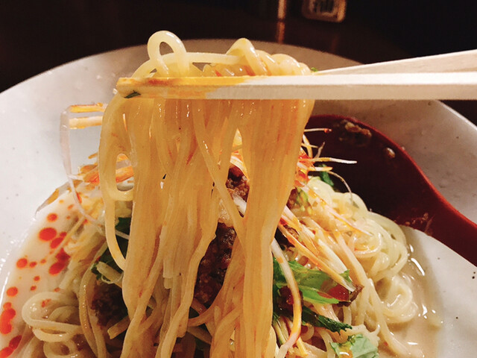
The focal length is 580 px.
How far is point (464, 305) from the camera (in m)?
0.240
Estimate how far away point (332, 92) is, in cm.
15.1
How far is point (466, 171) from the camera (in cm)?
26.5
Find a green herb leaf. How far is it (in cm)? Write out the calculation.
Position in the image: (308, 283)
Endpoints: (273, 268), (338, 300)
Size in pixels = sqrt((338 - 273)^2 + (300 - 268)^2) = 72 px
Actual size ≈ 2.7 cm
Depth = focal length * actual size / size in pixels = 580 * 2.7 / 72 = 21.8 cm
